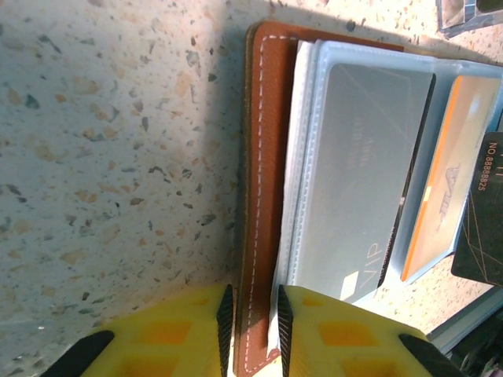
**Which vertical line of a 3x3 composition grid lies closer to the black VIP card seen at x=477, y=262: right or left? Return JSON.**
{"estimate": "right"}

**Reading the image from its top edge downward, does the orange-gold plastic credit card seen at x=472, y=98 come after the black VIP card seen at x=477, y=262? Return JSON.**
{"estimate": "no"}

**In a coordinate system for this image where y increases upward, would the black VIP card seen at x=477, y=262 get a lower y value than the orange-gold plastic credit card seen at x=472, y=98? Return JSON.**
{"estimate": "yes"}

